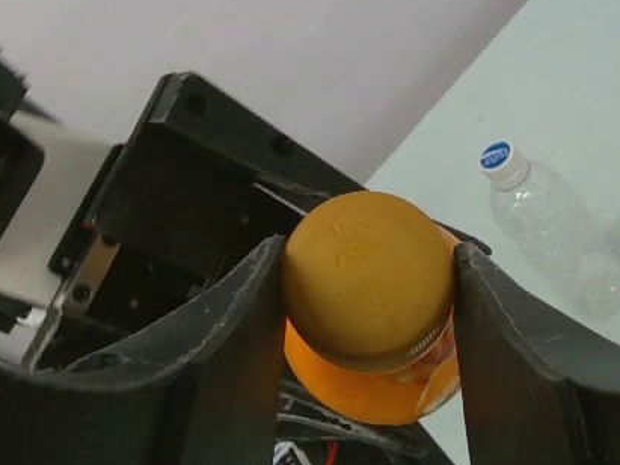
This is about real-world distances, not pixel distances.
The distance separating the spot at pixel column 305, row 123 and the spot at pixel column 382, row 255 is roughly 0.744 m.
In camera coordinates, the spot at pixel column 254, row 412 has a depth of 0.107 m.
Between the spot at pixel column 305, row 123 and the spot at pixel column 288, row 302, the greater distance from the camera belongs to the spot at pixel column 305, row 123.
